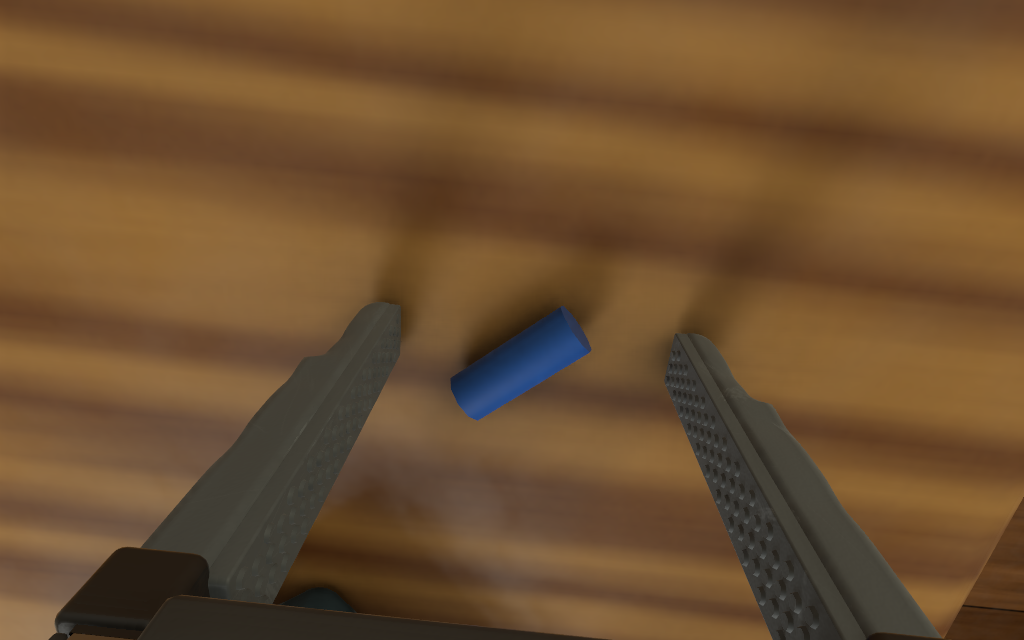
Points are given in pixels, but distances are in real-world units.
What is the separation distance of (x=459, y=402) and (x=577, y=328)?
41mm

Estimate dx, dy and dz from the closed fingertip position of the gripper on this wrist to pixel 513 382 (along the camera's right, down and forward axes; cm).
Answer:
(-0.6, 1.1, -0.9)

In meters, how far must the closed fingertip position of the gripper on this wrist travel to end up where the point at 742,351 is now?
0.063

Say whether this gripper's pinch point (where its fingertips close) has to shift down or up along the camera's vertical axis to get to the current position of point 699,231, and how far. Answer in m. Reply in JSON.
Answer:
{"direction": "up", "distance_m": 0.032}

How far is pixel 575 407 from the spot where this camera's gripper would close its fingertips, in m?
0.027

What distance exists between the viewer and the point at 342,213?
15.7 cm

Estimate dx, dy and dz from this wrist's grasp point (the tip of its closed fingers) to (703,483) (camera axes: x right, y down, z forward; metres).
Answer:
(0.058, 0.048, 0.021)

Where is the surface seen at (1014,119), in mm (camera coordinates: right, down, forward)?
(128, -51, 141)

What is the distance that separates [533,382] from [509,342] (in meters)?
0.013

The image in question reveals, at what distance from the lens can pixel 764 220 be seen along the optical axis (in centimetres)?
15.3

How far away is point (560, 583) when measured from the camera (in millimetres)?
209

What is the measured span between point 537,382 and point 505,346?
1.4cm

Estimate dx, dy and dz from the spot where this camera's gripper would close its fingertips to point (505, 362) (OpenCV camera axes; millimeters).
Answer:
(-9, 5, -10)

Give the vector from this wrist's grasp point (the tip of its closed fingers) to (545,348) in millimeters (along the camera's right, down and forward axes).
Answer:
(2, 1, -14)

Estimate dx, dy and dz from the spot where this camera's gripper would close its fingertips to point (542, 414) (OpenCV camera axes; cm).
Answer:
(0.3, 2.4, 1.3)

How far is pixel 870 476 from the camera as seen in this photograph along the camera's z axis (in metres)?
0.185

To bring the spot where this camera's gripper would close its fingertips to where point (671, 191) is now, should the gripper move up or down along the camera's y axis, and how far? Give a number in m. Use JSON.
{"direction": "up", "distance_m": 0.042}

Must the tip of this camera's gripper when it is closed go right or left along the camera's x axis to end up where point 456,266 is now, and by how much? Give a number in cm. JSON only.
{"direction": "left", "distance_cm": 2.3}

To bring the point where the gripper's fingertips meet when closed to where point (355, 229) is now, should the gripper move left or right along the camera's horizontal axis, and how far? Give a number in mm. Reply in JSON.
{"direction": "left", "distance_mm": 52}

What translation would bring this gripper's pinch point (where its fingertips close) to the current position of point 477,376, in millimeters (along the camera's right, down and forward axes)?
(-17, 9, -7)
